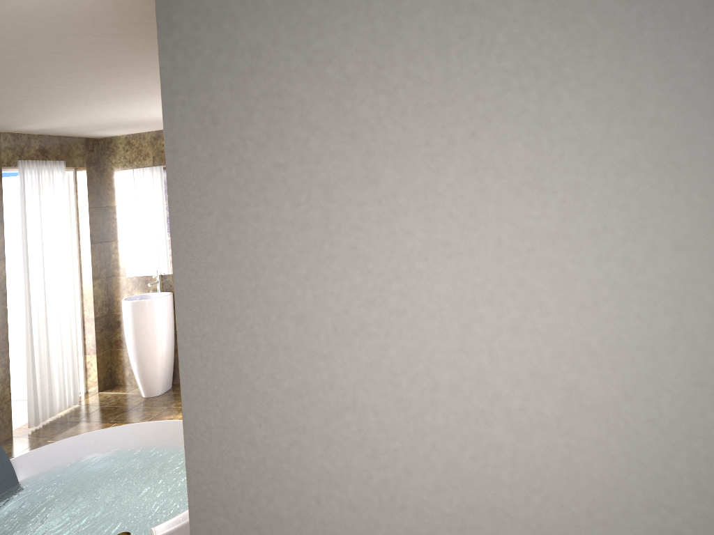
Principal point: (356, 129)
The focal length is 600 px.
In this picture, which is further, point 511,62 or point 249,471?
point 249,471

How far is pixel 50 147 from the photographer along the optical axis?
5.63 metres

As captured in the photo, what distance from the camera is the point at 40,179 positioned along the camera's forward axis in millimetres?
5424

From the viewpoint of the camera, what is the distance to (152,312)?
218 inches

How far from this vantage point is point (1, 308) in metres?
4.93

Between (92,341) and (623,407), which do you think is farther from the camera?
(92,341)

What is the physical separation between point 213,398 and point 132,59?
1.97 metres

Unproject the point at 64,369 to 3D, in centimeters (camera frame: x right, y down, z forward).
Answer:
(-264, 217, 543)

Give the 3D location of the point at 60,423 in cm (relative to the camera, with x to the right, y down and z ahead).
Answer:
(-251, 249, 510)

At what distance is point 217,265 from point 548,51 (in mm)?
979

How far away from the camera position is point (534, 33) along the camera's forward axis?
1.38m

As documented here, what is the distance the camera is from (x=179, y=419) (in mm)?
4932

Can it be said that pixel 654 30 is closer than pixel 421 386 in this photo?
Yes

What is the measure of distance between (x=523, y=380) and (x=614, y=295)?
0.28 meters

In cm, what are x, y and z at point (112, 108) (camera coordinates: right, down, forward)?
(-181, -15, 446)

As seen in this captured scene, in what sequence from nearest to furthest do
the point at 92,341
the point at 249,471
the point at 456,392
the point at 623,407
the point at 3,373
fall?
the point at 623,407, the point at 456,392, the point at 249,471, the point at 3,373, the point at 92,341

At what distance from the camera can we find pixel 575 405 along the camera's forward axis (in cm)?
131

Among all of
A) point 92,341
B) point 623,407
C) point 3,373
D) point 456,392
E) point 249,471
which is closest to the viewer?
point 623,407

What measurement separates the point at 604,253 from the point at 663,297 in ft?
0.47

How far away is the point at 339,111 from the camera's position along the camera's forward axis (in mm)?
1503

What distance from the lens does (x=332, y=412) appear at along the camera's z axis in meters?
1.46

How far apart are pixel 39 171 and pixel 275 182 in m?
4.69

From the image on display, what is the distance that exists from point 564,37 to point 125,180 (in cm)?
559
